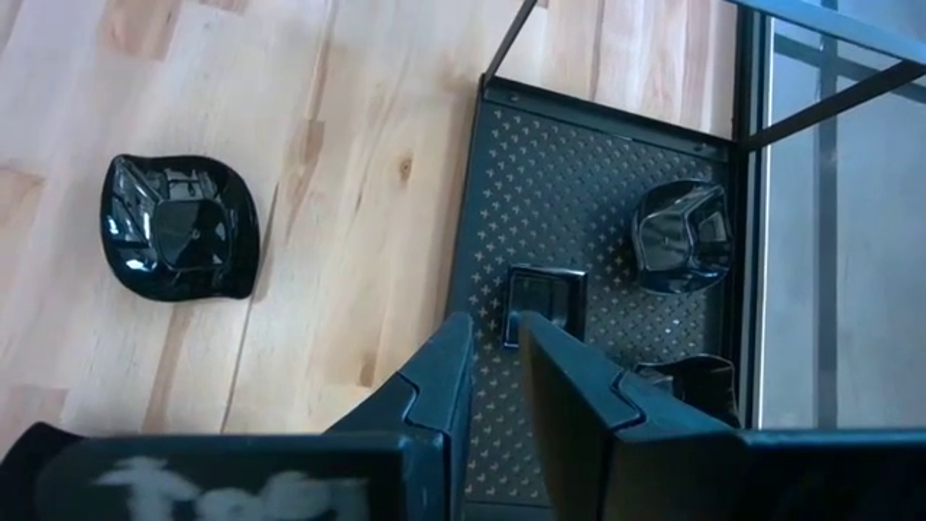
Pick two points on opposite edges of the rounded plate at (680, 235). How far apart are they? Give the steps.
Real size ≈ 8.6 cm
Edge pixels: (673, 181), (689, 291)
Apparent size = √((689 − 673)² + (291 − 181)²) = 111 px
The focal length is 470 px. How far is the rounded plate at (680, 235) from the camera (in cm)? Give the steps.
Depth = focal length × real size ÷ apparent size = 470 × 8.6 ÷ 111 = 36.4 cm
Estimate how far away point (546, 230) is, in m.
0.36
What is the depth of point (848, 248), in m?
1.50
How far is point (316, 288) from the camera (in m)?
0.32
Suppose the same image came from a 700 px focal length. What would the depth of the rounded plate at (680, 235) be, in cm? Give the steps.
Depth = focal length × real size ÷ apparent size = 700 × 8.6 ÷ 111 = 54.2 cm
